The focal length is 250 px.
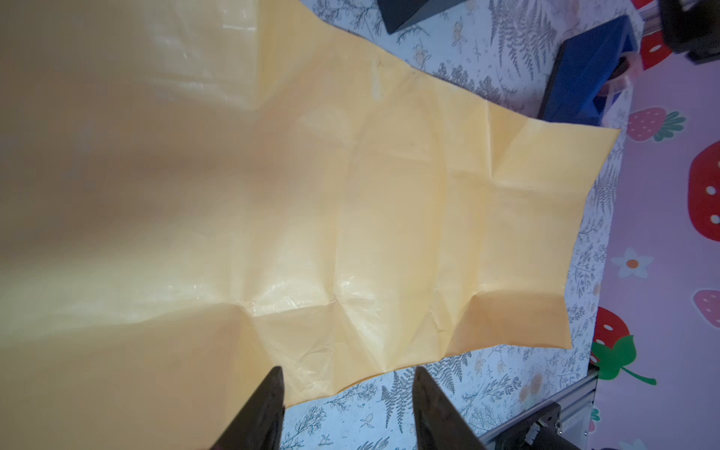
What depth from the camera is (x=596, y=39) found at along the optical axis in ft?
1.08

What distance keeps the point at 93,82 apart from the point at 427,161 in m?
0.25

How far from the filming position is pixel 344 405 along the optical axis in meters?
0.24

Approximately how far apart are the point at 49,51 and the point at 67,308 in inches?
5.03

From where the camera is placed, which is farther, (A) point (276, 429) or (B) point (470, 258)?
(B) point (470, 258)

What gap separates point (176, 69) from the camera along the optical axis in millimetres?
155

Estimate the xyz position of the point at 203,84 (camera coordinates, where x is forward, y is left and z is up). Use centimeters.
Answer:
(16.2, 9.4, 9.2)

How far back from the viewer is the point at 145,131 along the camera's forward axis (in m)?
0.15

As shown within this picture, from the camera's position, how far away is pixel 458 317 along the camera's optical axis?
12.43 inches

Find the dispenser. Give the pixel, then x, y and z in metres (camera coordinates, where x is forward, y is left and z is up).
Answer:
(584, 81), at (0.323, -0.301, 0.185)

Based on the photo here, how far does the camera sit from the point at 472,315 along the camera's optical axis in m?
0.32

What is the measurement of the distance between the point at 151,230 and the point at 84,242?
32 millimetres

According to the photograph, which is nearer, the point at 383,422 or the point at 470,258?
the point at 383,422

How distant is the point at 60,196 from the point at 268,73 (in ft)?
0.46

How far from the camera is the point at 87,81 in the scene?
0.14m

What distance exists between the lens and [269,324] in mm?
200

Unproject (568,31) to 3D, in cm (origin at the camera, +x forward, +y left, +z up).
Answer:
(37.2, -32.3, 28.2)

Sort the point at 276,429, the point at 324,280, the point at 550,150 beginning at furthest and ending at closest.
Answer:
the point at 550,150 → the point at 324,280 → the point at 276,429
